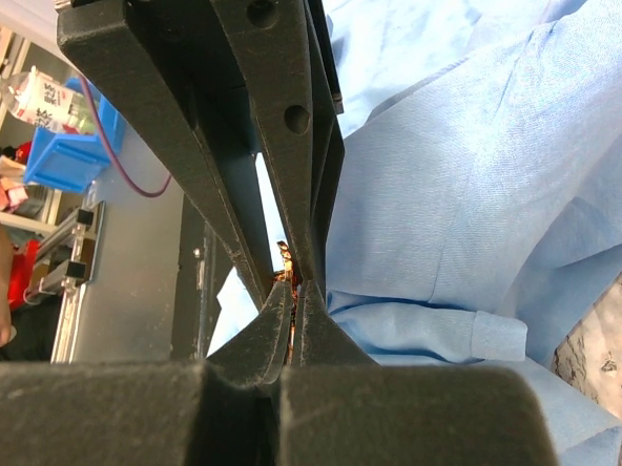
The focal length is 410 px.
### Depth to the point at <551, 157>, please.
149 mm

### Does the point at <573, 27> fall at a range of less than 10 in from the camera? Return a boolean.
True

